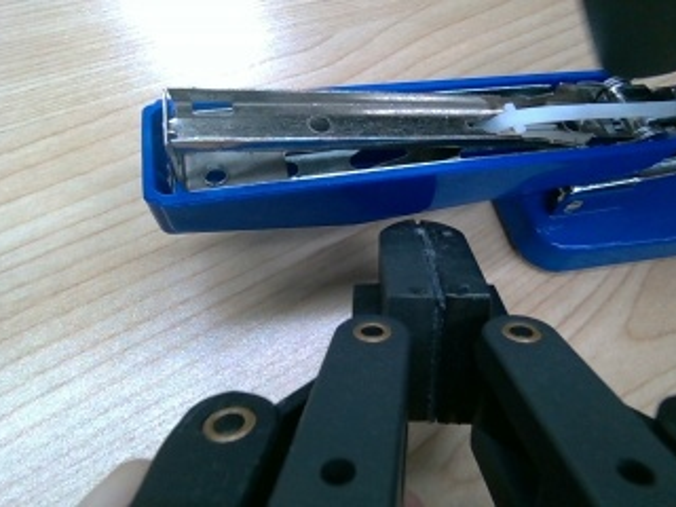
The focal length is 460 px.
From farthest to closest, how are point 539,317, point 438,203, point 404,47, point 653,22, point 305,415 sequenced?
point 404,47
point 539,317
point 438,203
point 653,22
point 305,415

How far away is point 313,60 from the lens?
0.494 feet

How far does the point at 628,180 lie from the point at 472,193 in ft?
0.157

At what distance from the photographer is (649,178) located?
108 mm

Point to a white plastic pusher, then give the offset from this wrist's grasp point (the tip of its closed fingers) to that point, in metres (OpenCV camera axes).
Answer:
[569,115], offset (0.033, -0.038, -0.014)

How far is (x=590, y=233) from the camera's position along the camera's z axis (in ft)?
0.361

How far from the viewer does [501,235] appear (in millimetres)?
121

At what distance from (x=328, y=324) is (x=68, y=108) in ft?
0.321

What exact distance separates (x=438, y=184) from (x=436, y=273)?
0.023m

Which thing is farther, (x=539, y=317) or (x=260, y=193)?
(x=539, y=317)

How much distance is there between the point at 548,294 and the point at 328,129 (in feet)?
0.237

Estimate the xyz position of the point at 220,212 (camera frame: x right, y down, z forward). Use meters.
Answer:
(-0.019, -0.007, 0.077)

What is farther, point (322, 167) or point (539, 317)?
point (539, 317)

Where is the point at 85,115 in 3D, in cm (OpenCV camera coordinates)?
(-7.1, -3.9, 13.4)

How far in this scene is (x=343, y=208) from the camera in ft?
0.276

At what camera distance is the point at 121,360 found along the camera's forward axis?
102mm

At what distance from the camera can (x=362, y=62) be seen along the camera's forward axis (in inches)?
5.97

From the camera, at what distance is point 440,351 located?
0.064 m
